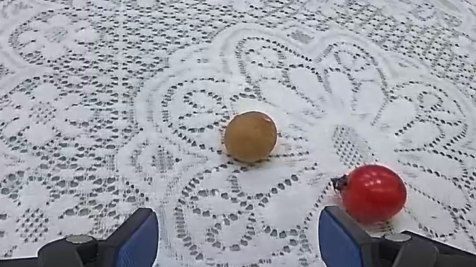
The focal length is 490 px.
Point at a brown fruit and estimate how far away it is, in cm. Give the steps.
Location: (250, 135)
Endpoints: (223, 130), (276, 143)
Size in the image = √((276 - 223)² + (143 - 130)²) = 55 px
Physical size ≈ 2.8 cm
Distance from the camera = focal length · physical size / size in the image = 490 · 2.8 / 55 = 24.9 cm
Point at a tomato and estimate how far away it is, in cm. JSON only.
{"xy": [373, 192], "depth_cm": 22.7}
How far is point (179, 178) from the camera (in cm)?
24.2
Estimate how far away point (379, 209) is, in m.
0.23
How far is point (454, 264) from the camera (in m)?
0.09
